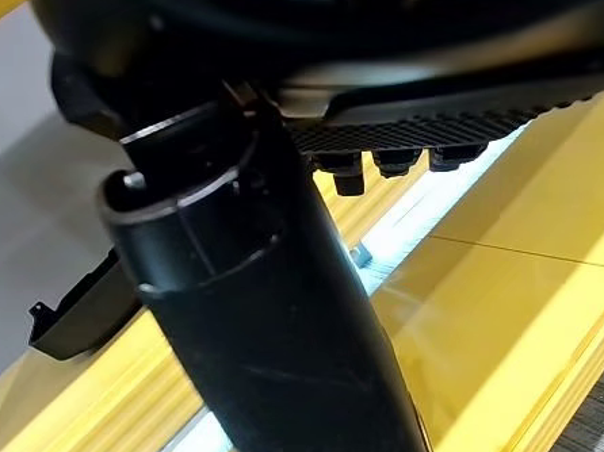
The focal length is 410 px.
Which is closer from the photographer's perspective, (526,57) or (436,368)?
(526,57)

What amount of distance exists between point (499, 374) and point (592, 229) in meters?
0.236

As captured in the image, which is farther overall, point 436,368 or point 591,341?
point 436,368

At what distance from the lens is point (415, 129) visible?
0.211 ft

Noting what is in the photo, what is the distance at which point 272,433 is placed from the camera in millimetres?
65

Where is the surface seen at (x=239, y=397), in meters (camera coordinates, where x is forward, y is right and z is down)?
(0.063, -0.010, 0.026)

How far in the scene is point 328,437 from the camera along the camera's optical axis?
6.6cm

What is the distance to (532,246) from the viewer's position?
545 millimetres

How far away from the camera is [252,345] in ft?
0.196

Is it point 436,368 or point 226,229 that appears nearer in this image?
point 226,229

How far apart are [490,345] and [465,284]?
0.130 metres

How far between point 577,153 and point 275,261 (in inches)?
29.43

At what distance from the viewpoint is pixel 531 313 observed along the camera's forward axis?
46.4cm

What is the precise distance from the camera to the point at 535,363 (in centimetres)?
41.1

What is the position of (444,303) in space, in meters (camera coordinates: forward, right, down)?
(0.582, 0.211, 0.114)

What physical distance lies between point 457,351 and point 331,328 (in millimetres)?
499

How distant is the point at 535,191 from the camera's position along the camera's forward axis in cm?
63.6
